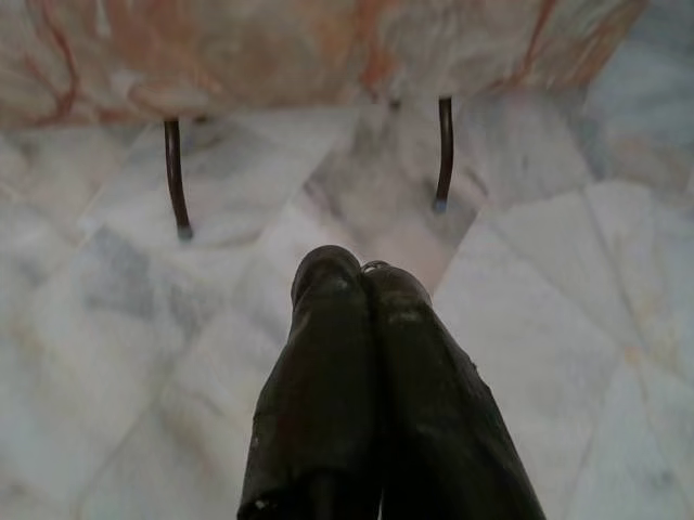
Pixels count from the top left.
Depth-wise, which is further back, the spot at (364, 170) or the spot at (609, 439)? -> The spot at (364, 170).
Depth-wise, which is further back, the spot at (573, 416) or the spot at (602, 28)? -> The spot at (573, 416).
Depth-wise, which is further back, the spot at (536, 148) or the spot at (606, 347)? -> The spot at (536, 148).
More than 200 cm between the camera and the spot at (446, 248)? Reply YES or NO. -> NO.
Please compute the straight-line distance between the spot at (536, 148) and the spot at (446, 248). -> 33.0 cm.
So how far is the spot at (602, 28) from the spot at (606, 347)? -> 52.4 cm.
